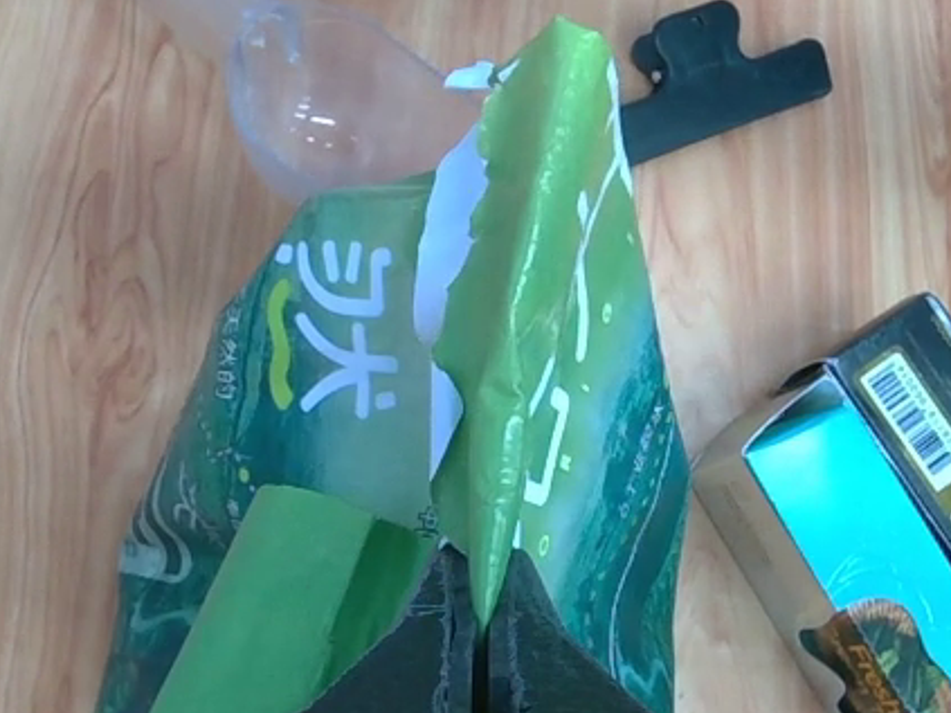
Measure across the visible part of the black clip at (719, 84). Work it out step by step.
True size: about 4.4 cm
Opposite edges: (692, 9), (734, 126)
Size in pixels = sqrt((734 - 692)^2 + (126 - 9)^2) = 124 px
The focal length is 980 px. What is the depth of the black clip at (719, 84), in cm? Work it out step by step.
Depth = focal length * true size / size in pixels = 980 * 4.4 / 124 = 34.8 cm
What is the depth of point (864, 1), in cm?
38.0
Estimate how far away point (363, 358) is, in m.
0.172
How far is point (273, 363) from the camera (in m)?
0.180
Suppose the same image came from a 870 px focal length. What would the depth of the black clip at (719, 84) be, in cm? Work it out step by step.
Depth = focal length * true size / size in pixels = 870 * 4.4 / 124 = 30.9 cm
